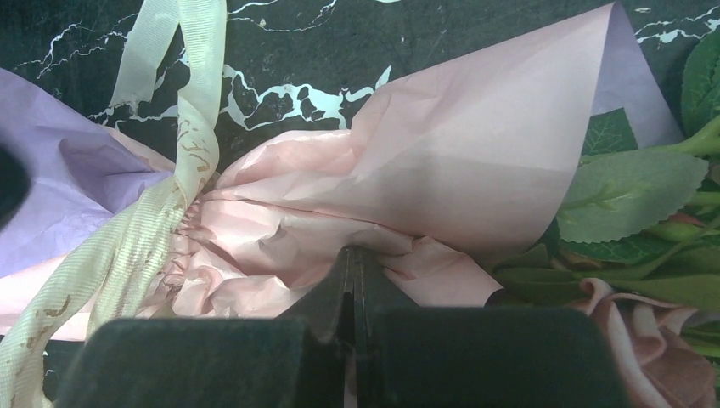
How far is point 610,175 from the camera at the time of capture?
0.320ft

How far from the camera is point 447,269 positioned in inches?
4.63

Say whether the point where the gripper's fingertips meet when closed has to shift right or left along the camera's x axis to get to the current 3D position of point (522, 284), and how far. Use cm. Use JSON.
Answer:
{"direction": "right", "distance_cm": 5.1}

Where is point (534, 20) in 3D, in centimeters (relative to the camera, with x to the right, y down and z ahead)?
(6.3, -6.8, 13.2)

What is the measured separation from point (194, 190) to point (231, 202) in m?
0.013

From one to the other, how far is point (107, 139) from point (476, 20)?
0.146m

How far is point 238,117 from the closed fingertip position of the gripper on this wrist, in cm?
8.6

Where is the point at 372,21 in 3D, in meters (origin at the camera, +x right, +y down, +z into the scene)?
(0.005, -0.076, 0.150)

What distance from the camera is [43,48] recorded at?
208mm

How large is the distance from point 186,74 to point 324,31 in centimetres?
7.5

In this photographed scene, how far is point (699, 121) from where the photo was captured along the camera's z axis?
0.112m

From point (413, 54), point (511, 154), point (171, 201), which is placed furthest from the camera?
point (413, 54)

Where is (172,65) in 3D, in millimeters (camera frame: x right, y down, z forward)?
(-94, -71, 182)

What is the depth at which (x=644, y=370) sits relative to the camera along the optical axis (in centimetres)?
9.6

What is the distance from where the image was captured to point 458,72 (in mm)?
105

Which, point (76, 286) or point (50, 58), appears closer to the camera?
point (76, 286)

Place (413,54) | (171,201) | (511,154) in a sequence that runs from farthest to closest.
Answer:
(413,54) → (171,201) → (511,154)

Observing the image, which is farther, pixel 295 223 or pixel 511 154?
pixel 295 223

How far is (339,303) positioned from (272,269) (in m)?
0.050

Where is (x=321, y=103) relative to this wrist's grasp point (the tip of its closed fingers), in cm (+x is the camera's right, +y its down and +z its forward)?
(-1.5, -6.4, 1.1)

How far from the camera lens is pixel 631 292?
0.098m

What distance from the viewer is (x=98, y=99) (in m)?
0.199

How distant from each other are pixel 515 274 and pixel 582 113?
5.2 centimetres

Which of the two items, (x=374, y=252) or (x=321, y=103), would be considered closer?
(x=374, y=252)

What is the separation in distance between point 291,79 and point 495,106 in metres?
0.102

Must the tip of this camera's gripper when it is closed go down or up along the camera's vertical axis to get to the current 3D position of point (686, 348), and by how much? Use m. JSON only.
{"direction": "down", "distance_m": 0.017}

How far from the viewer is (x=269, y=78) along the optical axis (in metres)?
0.166
